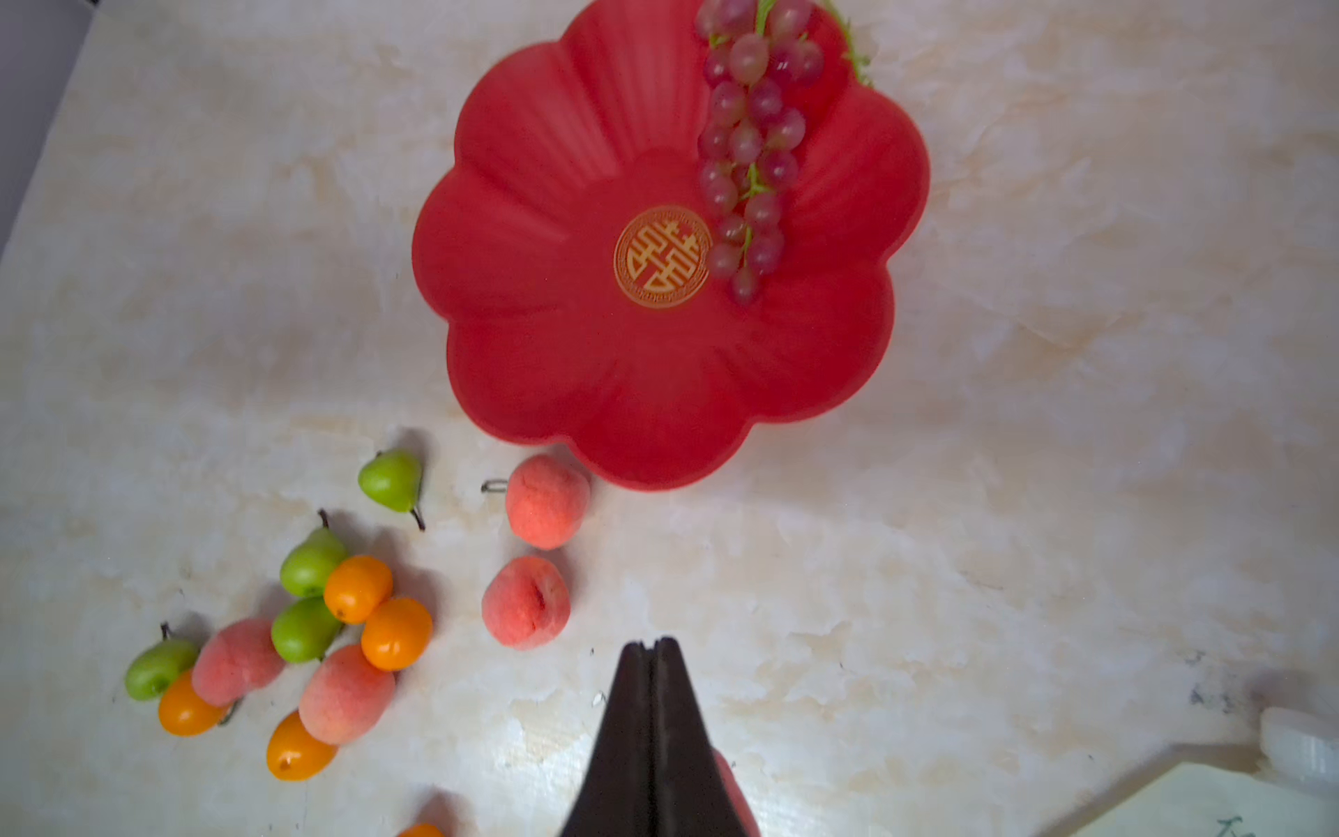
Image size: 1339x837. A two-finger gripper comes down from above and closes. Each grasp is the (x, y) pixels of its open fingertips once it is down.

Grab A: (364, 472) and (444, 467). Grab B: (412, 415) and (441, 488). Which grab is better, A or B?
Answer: A

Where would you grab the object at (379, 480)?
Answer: [[402, 530], [416, 432]]

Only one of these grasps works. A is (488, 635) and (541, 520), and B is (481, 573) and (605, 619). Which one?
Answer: B

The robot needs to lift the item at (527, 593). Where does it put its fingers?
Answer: [[501, 552], [579, 651]]

